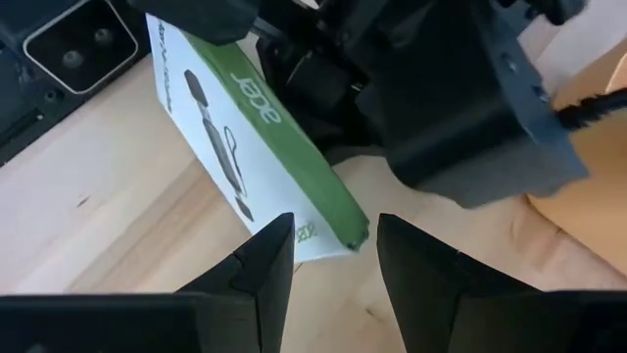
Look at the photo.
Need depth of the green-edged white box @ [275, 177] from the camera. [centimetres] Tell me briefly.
About 11.0 cm.
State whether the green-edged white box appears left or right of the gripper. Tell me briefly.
Should be left.
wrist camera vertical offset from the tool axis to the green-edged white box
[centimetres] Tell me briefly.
A correction of 1.7 cm up.
